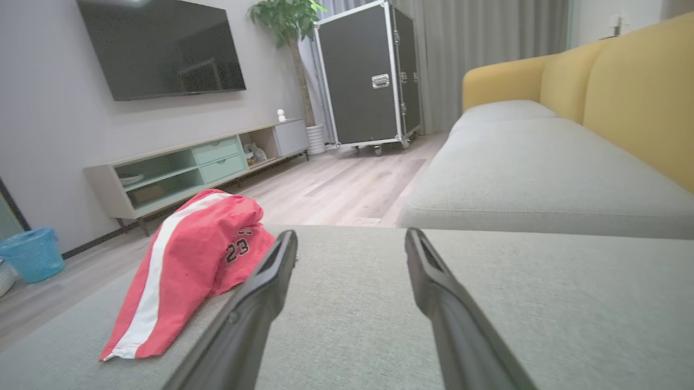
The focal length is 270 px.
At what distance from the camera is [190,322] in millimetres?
311

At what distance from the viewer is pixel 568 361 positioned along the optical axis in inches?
7.47

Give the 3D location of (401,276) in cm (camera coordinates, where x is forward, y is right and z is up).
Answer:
(31.5, 6.3, -7.0)

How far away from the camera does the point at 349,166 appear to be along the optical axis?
2.539 meters

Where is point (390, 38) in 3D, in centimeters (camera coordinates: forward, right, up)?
(222.9, 36.2, 150.7)

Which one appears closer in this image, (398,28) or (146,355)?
(146,355)

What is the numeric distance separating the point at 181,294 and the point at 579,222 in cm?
65.9

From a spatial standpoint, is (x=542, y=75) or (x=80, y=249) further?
(x=542, y=75)

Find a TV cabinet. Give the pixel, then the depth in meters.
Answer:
[201,162], 2.025 meters

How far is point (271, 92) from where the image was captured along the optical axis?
3025 millimetres

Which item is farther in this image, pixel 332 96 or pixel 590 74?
pixel 332 96

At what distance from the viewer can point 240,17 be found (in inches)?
103.05

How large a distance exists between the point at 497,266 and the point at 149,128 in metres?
2.509

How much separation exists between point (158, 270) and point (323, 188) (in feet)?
5.631

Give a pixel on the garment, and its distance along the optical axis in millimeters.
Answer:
[190, 265], 337 millimeters

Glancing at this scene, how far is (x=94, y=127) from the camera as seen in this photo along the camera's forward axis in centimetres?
170.9

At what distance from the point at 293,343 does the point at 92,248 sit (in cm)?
222.0

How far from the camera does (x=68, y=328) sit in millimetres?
360

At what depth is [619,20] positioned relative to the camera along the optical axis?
4.722 feet
